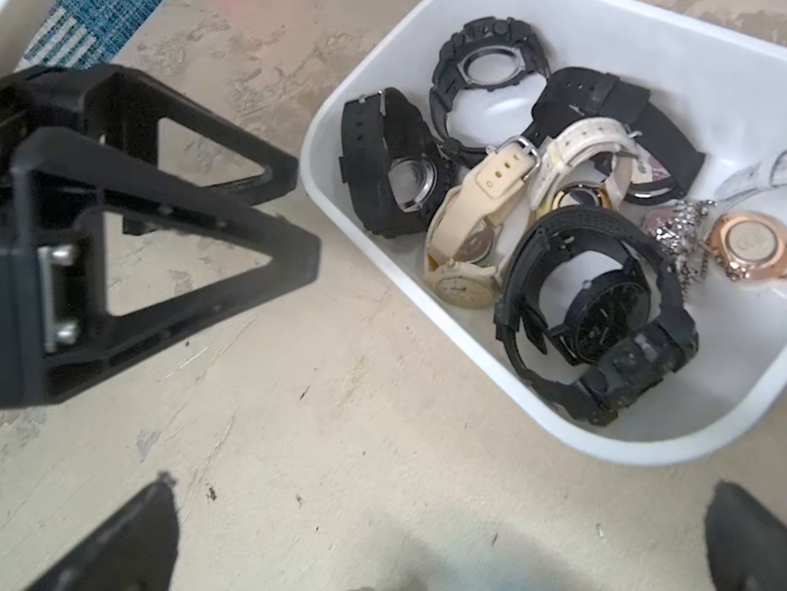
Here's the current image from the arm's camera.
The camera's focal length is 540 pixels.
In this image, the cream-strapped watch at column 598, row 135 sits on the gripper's right.
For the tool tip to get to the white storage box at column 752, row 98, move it 5.2 inches to the right, 1.0 inches up and 6.7 inches forward.
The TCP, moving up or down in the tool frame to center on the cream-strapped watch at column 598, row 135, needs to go 0.5 inches up.
